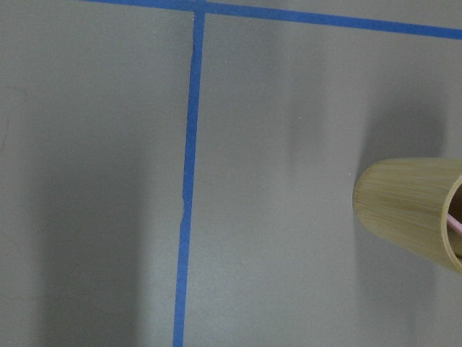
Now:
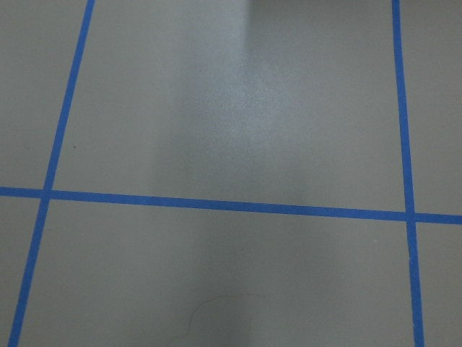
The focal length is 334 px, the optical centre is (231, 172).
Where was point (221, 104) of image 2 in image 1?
out of view
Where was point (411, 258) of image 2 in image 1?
[194, 53]
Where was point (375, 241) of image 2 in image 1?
[156, 33]
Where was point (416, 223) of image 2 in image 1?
[205, 14]
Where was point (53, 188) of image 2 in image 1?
out of view
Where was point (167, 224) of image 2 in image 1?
out of view
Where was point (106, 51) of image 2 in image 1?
out of view
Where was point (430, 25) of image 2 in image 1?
out of view
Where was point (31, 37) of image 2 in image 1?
out of view
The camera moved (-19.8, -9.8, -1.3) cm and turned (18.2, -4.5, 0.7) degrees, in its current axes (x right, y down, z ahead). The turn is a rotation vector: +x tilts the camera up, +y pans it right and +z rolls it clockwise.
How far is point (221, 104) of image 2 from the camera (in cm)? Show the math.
Same point in image 1: out of view, so can't triangulate
Estimated depth ≈ 39.6 cm
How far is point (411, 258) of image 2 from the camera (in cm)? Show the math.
Same point in image 1: (194, 53)
Lens distortion: small
Corrected for the turn = (194, 53) rotated by (-18.2, 4.5, -0.7) degrees = (221, 164)
Disparity in x = 221 − 411 = -190 px
Pixels from centre = 221 − 231 = -10 px
Depth = (focal length × move right − pixels from centre × move ahead) / disparity = (334 × (-19.8) − (-10) × (-1.3)) / (-190) = (-6613.2 − 13) / (-190) = -6626.2 / (-190) = 34.9 cm
